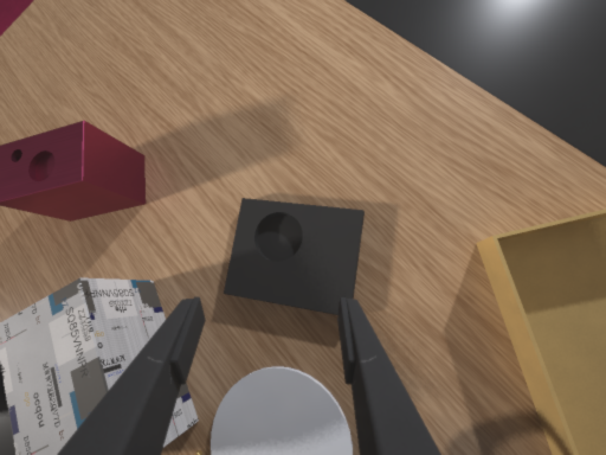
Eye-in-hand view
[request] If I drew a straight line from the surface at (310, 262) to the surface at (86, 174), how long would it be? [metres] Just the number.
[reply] 0.15
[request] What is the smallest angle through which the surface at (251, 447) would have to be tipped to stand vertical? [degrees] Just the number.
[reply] 90
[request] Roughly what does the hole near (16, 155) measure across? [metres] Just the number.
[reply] 0.01
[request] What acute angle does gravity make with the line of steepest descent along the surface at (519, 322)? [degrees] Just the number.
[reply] 1
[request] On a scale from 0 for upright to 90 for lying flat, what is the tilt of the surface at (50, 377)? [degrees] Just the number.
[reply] 90
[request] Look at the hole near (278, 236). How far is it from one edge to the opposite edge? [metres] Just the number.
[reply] 0.03
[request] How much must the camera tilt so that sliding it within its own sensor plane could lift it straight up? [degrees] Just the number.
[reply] 73
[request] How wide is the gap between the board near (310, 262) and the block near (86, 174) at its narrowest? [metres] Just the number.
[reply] 0.08
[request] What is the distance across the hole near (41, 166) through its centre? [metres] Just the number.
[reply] 0.02
